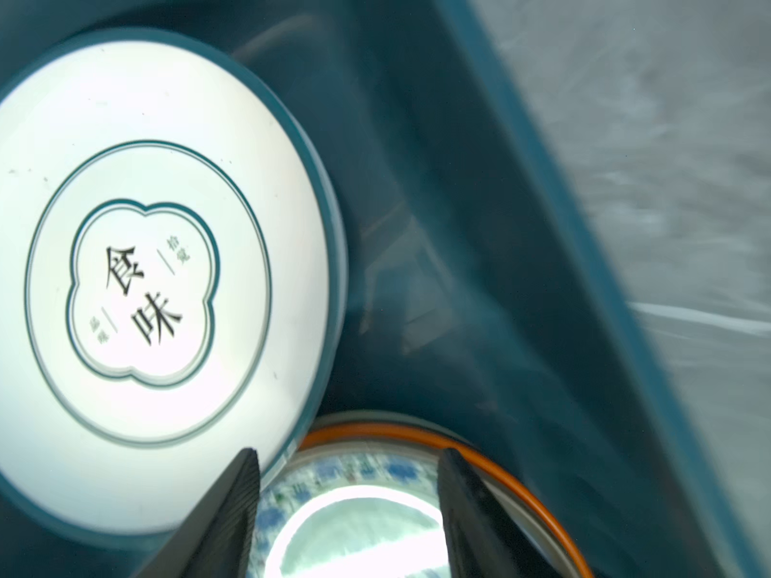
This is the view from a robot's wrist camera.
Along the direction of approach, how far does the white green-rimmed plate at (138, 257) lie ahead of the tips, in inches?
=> It's 2.5 inches.
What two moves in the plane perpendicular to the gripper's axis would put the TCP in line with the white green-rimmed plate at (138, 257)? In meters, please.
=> It's 0.085 meters left and 0.034 meters up in the gripper's frame.
